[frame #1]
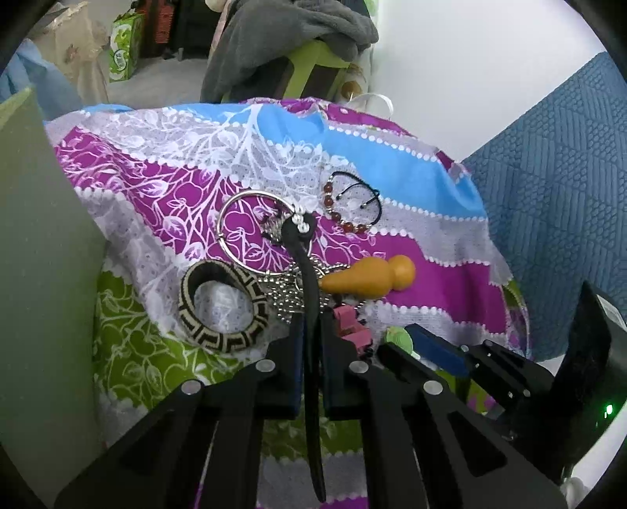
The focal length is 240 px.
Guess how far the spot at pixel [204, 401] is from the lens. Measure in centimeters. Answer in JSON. {"result_cm": 6.2}
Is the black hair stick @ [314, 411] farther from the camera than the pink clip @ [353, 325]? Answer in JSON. {"result": false}
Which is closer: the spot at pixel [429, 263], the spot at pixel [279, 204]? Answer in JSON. {"result": "spot at pixel [279, 204]"}
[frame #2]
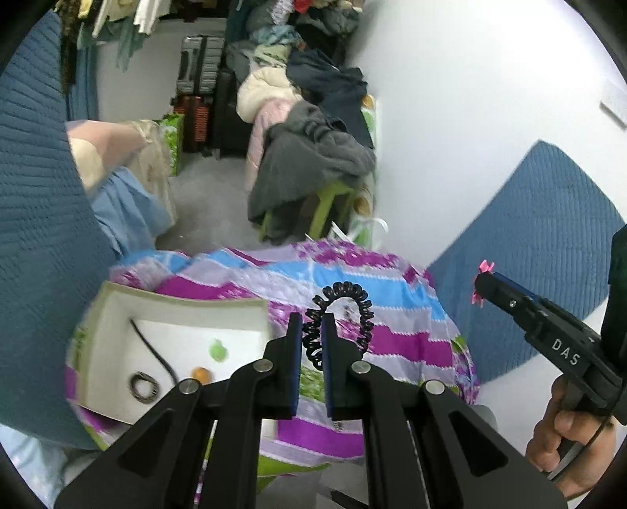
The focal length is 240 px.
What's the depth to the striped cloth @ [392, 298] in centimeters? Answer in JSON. {"result_cm": 49.8}
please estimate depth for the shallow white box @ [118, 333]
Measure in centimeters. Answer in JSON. {"result_cm": 27.0}
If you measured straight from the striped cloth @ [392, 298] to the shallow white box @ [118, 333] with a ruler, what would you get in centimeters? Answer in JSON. {"result_cm": 52.7}
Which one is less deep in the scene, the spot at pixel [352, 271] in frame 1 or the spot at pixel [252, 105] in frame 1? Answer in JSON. {"result": "spot at pixel [352, 271] in frame 1"}
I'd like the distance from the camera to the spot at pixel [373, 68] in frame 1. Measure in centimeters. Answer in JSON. {"result_cm": 56.7}
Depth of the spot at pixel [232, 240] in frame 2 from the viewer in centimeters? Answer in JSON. {"result_cm": 104.0}
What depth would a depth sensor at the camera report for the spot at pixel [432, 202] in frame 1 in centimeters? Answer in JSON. {"result_cm": 24.0}
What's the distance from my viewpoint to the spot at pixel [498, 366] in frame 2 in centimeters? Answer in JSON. {"result_cm": 35.7}
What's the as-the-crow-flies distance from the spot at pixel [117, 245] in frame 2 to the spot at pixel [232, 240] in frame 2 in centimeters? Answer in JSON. {"result_cm": 69.1}
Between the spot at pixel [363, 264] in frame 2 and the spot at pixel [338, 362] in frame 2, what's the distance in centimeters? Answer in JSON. {"result_cm": 46.5}
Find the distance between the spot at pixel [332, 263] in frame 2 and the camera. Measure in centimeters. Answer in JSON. {"result_cm": 52.5}
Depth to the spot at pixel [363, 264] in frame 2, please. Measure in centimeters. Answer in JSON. {"result_cm": 53.4}
